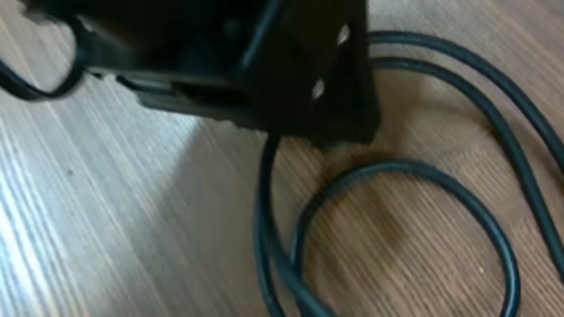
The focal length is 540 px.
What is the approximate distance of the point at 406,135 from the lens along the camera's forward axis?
26.7 centimetres

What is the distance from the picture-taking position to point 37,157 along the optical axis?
0.286 metres

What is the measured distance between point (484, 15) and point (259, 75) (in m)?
0.175

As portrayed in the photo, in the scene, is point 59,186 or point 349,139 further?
point 59,186

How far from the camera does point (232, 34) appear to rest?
0.489 feet

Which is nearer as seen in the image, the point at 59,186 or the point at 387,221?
the point at 387,221

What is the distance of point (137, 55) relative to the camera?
158 mm

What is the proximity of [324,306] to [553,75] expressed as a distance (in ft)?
0.481

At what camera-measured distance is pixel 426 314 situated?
0.806 ft

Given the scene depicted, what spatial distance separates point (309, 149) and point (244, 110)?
118 mm

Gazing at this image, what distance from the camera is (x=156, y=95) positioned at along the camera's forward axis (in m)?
0.178

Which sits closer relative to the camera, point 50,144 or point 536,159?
point 536,159

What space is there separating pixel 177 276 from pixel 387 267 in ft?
0.319

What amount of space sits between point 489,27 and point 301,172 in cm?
11.3

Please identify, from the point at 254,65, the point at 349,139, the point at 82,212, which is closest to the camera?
the point at 254,65

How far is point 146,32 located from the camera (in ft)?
0.494

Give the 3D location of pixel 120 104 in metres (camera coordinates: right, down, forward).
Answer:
(-0.089, -0.030, 0.289)

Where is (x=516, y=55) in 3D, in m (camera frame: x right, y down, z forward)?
(0.106, -0.048, 0.272)

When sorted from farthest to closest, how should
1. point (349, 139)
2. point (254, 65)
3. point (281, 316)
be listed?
1. point (281, 316)
2. point (349, 139)
3. point (254, 65)

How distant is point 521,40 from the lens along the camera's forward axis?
274 mm

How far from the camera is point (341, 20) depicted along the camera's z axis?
173 mm

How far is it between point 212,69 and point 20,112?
0.654ft

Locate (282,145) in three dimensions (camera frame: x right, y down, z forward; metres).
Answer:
(-0.001, -0.006, 0.273)
